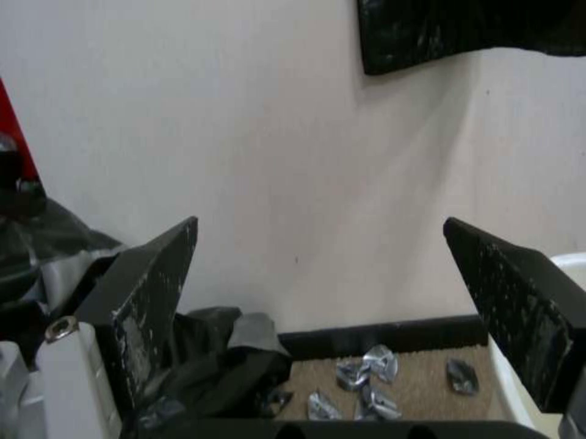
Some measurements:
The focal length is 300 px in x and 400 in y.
Camera distance of the surface at column 234, row 99? Reply in plain English.
Answer:
That's 39.7 cm.
Which is closer to the camera if you compare the surface at column 152, row 98 and the black baseboard at column 384, row 336? Reply in plain English.
Answer:
Pretty sure it's the surface at column 152, row 98.
What distance separates the black baseboard at column 384, row 336 from the surface at column 265, row 354? Reply in plain English.
Answer:
About 24.3 cm.
Which has the larger depth value, the surface at column 477, row 246 or the surface at column 201, row 289? Reply in plain English.
Answer:
The surface at column 201, row 289, it's more distant.
Find the distance between the surface at column 265, row 354 and the camera. Reply in plain English.
Answer:
It's 41.7 cm away.
Estimate the distance between the camera and the surface at column 353, row 145. Reply in plain English.
Answer:
The camera is 42.3 cm from the surface at column 353, row 145.
I'm wondering how far the surface at column 234, row 99 is from the surface at column 152, row 98. Reply in plain English.
Answer:
approx 10.9 cm
Estimate the camera's range to the surface at column 121, row 153. Reply in plain English.
Answer:
The surface at column 121, row 153 sits about 41.9 cm away.
